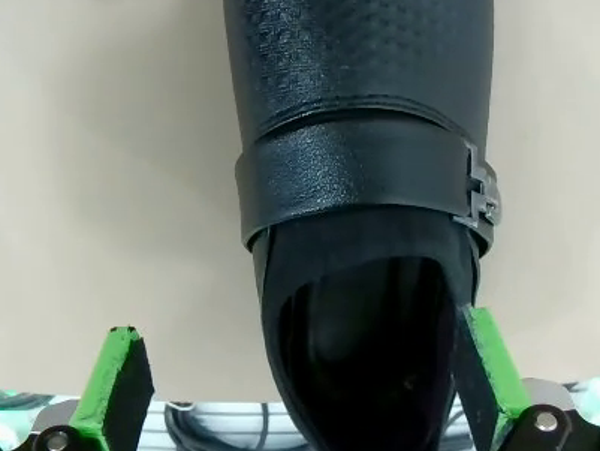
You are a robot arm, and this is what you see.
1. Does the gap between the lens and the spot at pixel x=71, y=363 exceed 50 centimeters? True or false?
false
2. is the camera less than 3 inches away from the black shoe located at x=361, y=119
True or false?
false
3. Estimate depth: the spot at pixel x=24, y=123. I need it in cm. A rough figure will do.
I'd estimate 21 centimeters.
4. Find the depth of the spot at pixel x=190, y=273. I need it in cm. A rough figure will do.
Roughly 25 centimeters.
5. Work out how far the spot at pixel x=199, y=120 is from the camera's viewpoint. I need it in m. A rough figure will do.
The camera is 0.21 meters from the spot at pixel x=199, y=120.
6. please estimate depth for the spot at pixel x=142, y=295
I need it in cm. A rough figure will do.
It's about 25 centimeters away.
